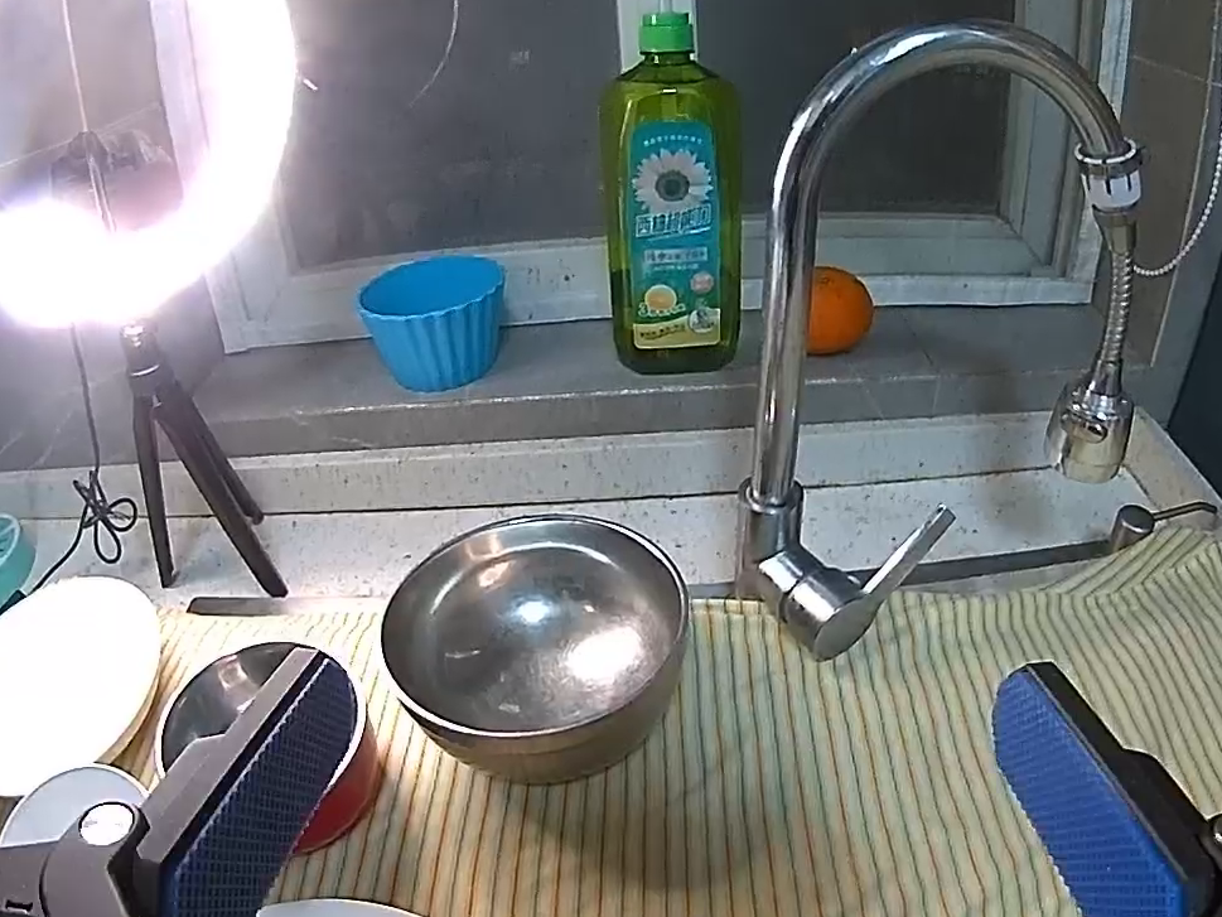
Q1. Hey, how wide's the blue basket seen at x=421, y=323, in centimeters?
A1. 9.4 cm

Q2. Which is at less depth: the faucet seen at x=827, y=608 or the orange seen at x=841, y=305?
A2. The faucet

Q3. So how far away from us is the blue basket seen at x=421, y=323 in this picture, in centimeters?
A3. 50.1 cm

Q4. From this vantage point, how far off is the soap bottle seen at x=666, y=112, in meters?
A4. 0.447 m

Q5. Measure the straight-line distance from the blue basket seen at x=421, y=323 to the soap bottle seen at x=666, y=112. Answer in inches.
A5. 8.3 in

